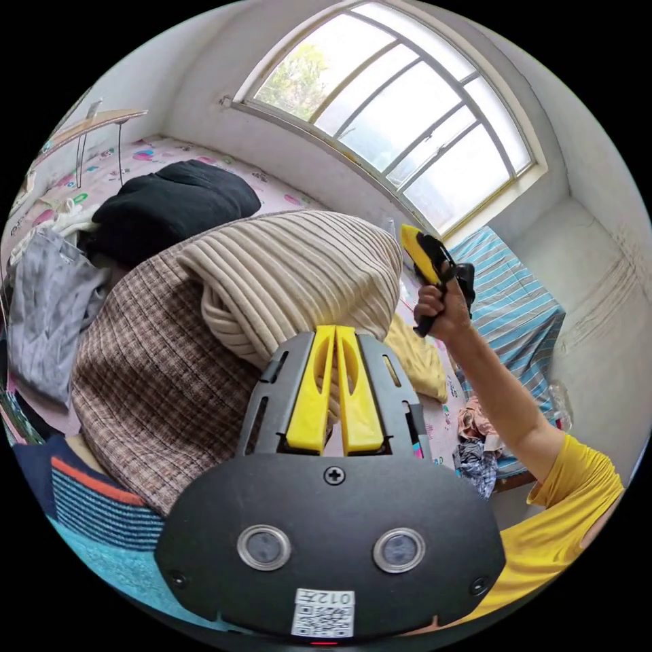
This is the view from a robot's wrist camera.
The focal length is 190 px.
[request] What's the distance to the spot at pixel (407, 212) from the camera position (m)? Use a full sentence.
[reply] The estimated depth of the spot at pixel (407, 212) from the camera is 1.763 m.
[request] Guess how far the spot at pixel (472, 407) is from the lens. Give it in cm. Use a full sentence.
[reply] The distance from the camera to the spot at pixel (472, 407) is 121.1 cm.
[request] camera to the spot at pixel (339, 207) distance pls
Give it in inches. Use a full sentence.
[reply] The spot at pixel (339, 207) sits 70.3 in from the camera.
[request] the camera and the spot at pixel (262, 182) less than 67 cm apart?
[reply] No.
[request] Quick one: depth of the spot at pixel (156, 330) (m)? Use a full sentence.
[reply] The spot at pixel (156, 330) sits 0.147 m from the camera.
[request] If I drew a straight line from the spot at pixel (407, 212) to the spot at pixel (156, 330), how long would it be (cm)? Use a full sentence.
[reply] Taking depth into account, the spot at pixel (407, 212) and the spot at pixel (156, 330) are 233.4 cm apart.
